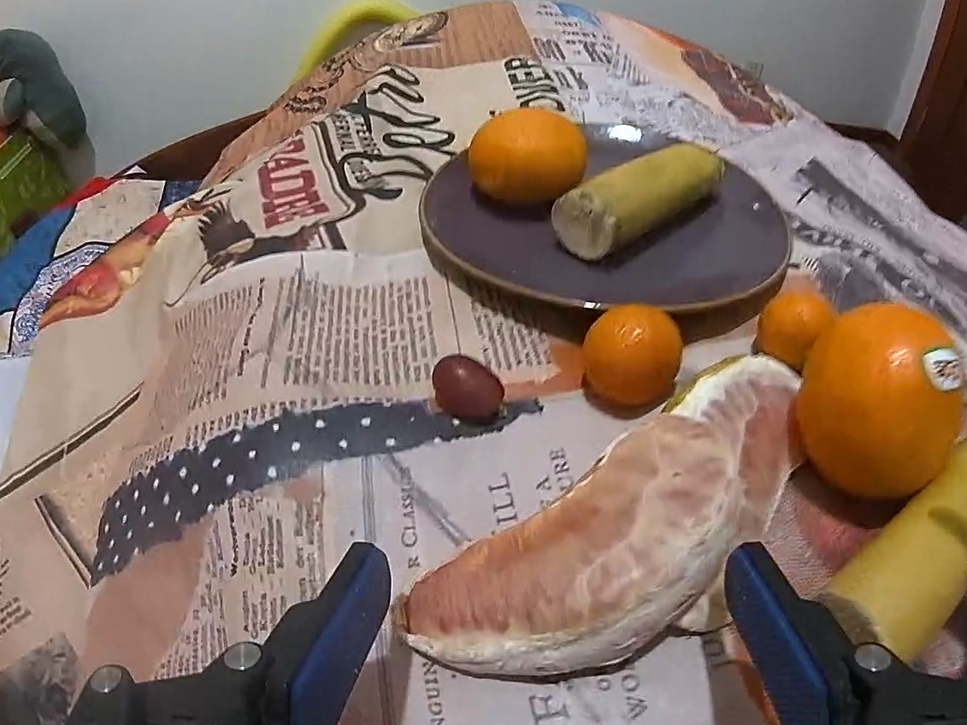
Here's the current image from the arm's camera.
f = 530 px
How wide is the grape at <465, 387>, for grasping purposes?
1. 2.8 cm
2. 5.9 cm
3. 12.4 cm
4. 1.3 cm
1.

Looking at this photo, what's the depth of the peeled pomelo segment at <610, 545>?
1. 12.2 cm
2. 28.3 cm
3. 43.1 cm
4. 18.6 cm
1.

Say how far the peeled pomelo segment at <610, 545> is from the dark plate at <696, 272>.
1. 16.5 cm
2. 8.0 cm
1.

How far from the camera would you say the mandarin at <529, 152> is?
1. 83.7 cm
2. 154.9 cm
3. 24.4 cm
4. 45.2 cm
3.

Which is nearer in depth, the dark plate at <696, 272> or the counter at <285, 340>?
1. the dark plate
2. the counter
2.

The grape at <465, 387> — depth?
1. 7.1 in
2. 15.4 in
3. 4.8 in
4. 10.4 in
1.

